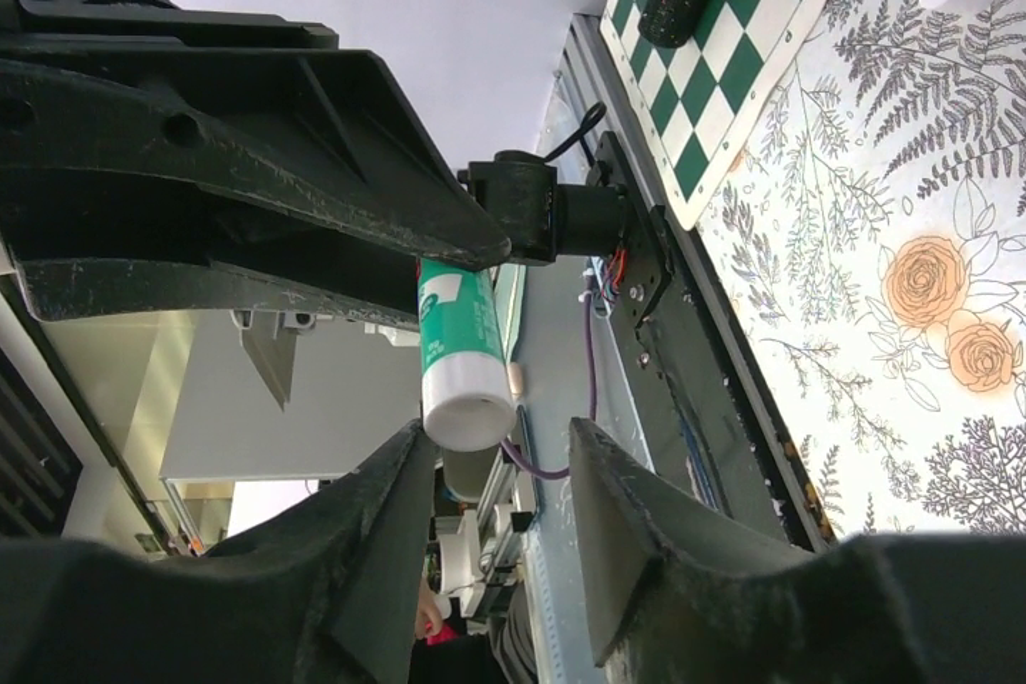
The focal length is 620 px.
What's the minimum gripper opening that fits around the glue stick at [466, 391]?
1.8 cm
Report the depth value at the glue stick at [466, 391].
12.7 cm
